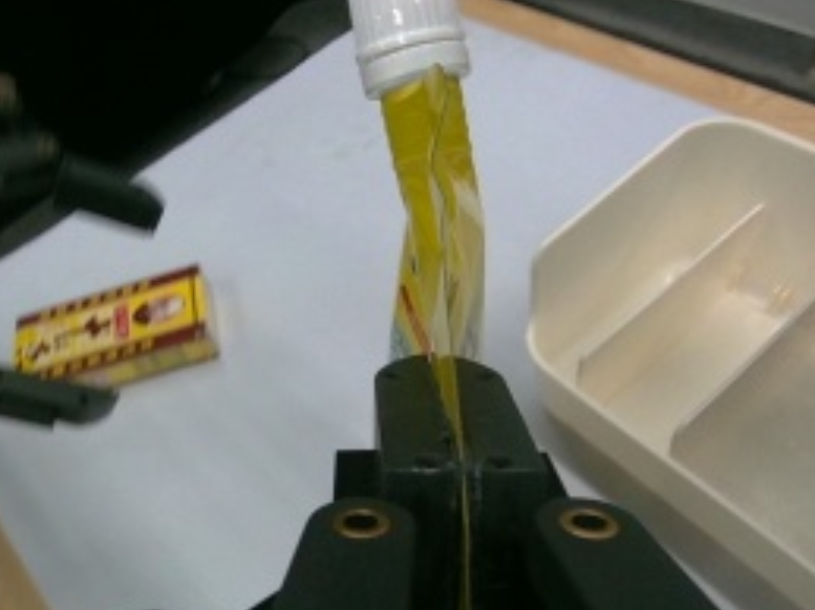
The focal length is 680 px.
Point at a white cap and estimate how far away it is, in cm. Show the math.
Position in the image: (391, 33)
Endpoints: (358, 46), (460, 29)
Apparent size = sqrt((460 - 358)**2 + (46 - 29)**2) = 103 px
Physical size ~ 1.7 cm
Distance from the camera = focal length * physical size / apparent size = 680 * 1.7 / 103 = 11.2 cm
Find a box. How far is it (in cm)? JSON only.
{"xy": [111, 338], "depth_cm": 40.0}
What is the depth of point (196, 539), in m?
0.342
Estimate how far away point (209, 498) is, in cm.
35.4
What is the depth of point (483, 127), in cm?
48.3
